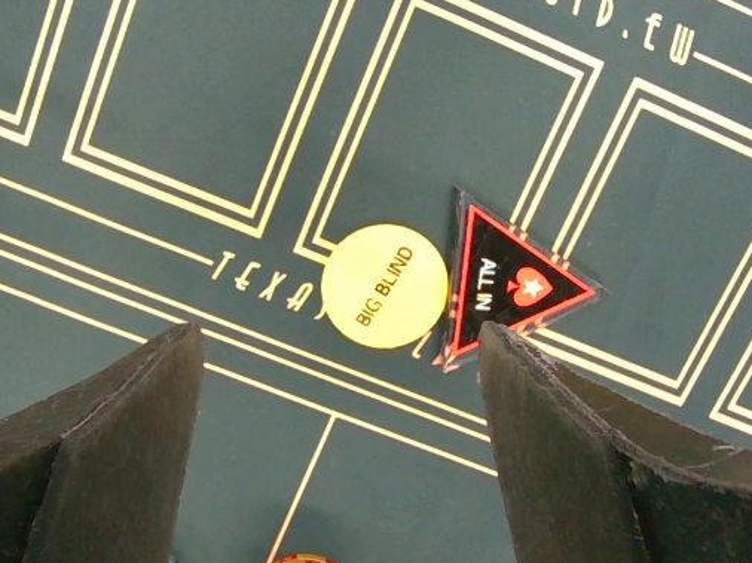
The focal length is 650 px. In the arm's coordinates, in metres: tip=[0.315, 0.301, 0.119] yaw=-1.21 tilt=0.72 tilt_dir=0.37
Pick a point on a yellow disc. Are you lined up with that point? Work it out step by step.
Yellow disc: at (382, 284)
Spot straight below the gripper: (339, 303)
Gap right in the picture ≈ 0.017 m
Gap up in the picture ≈ 0.008 m
Picture right, in the arm's axes = (cos(yaw), sin(yaw)) = (cos(-1.21), sin(-1.21)) = (0.353, -0.936)
Picture up, in the arm's axes = (-sin(yaw), cos(yaw)) = (0.936, 0.353)
Move = gap right × picture right + gap up × picture up = 0.017 × (0.353, -0.936) + 0.008 × (0.936, 0.353) = (0.013, -0.013) m
Goal = tip + move = (0.315, 0.301) + (0.013, -0.013) = (0.328, 0.288) m
Length of the move = √(0.013² + (-0.013)²) = 0.018 m
Lined up (within 0.02 m)? 0.018 < 0.02, so yes
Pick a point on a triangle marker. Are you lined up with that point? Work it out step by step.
Triangle marker: at (519, 287)
Spot straight below the gripper: (339, 303)
Gap right in the picture ≈ 0.068 m
Gap up in the picture ≈ 0.007 m
Picture right, in the arm's axes = (cos(yaw), sin(yaw)) = (cos(-1.21), sin(-1.21)) = (0.353, -0.936)
Picture up, in the arm's axes = (-sin(yaw), cos(yaw)) = (0.936, 0.353)
Move = gap right × picture right + gap up × picture up = 0.068 × (0.353, -0.936) + 0.007 × (0.936, 0.353) = (0.031, -0.061) m
Goal = tip + move = (0.315, 0.301) + (0.031, -0.061) = (0.346, 0.240) m
Length of the move = √(0.031² + (-0.061)²) = 0.068 m
Lined up (within 0.02 m)? 0.068 ≥ 0.02, so no
